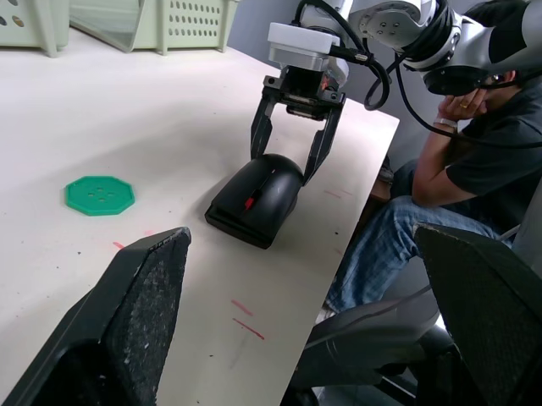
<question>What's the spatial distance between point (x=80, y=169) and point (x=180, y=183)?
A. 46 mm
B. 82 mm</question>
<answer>B</answer>
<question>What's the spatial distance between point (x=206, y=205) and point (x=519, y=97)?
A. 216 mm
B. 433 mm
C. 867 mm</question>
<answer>C</answer>
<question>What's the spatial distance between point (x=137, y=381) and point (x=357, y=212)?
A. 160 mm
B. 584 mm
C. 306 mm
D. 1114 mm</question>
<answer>C</answer>
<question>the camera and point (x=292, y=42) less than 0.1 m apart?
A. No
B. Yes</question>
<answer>A</answer>
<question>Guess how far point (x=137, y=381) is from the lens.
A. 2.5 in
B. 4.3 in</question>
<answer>A</answer>
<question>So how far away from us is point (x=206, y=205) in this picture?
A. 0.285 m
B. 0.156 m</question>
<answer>A</answer>
